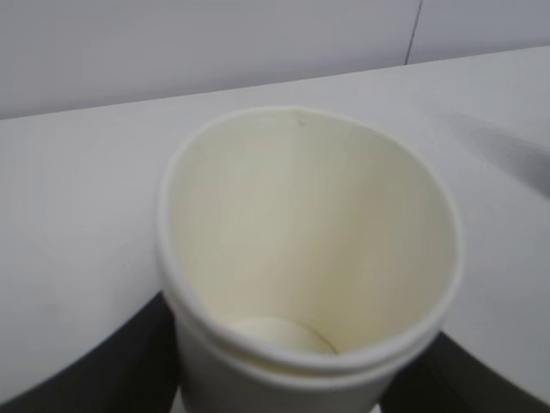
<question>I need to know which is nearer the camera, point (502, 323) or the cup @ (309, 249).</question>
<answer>the cup @ (309, 249)</answer>
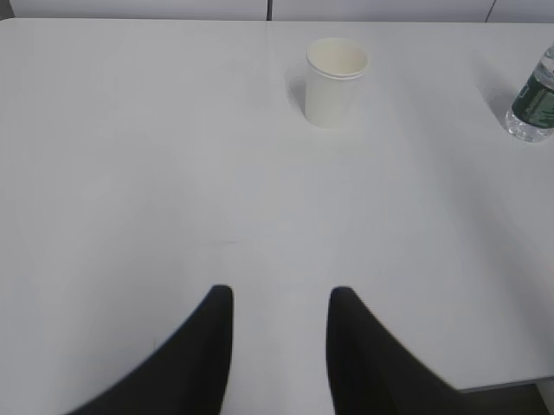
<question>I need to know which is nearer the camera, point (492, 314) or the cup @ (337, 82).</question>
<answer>point (492, 314)</answer>
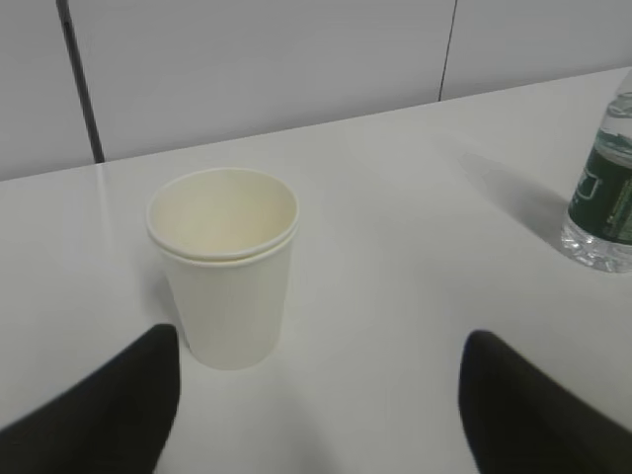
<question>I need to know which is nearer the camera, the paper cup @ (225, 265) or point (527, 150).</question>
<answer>the paper cup @ (225, 265)</answer>
